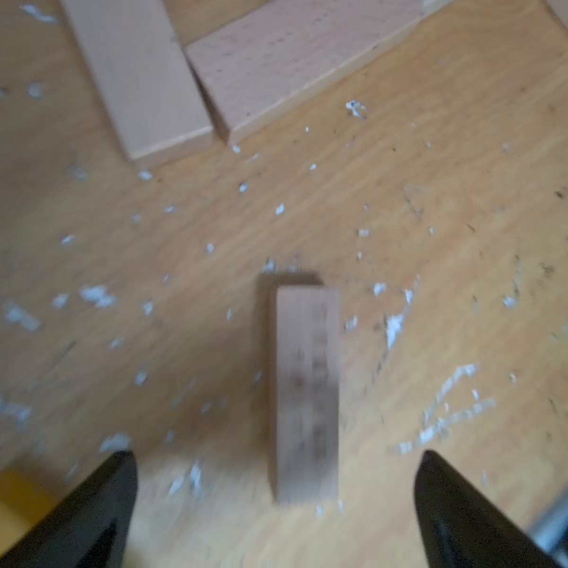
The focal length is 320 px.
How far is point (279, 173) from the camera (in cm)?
12.1
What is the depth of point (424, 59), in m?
0.133
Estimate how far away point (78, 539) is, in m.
0.069
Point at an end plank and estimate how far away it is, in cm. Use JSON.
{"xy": [123, 30], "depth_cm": 9.7}
